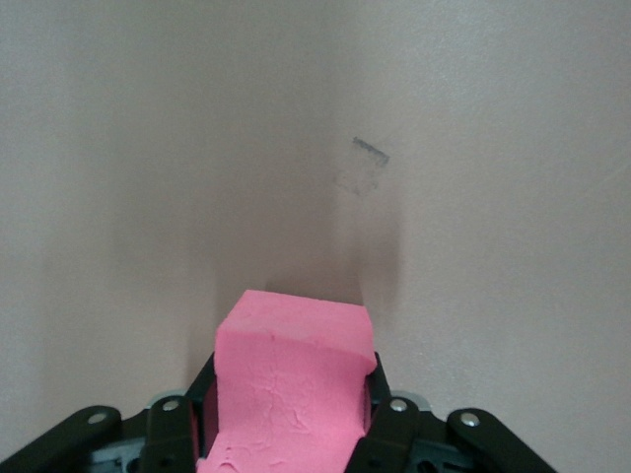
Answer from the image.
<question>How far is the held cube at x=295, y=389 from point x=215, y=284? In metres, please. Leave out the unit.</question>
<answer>0.081</answer>
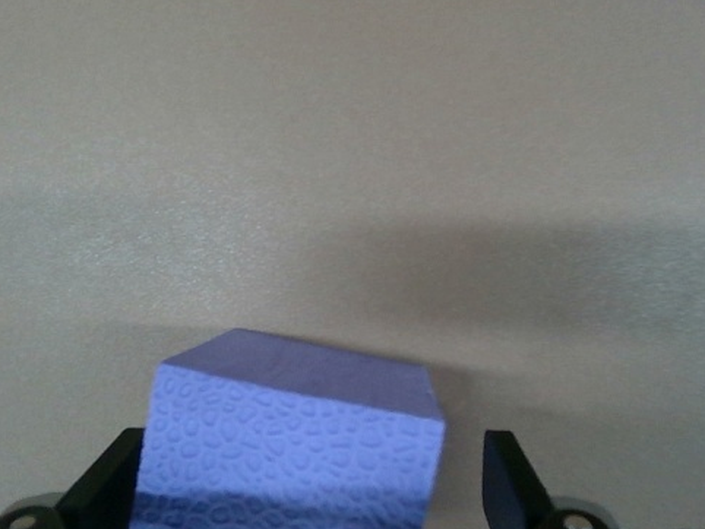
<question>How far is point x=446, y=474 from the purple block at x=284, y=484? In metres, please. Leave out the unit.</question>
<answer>0.074</answer>
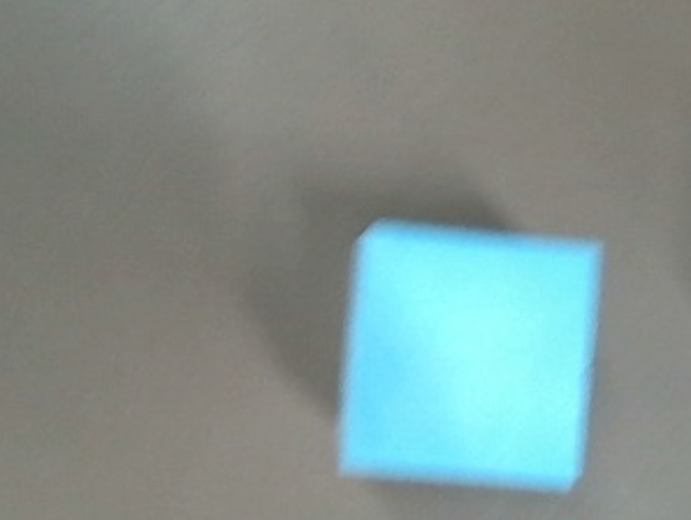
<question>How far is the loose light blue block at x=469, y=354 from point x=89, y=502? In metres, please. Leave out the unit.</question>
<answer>0.135</answer>
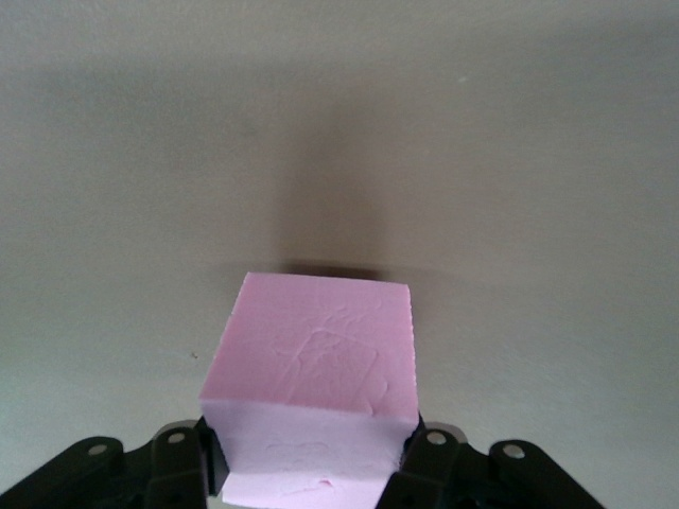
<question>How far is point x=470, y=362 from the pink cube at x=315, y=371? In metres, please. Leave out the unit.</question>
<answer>0.107</answer>
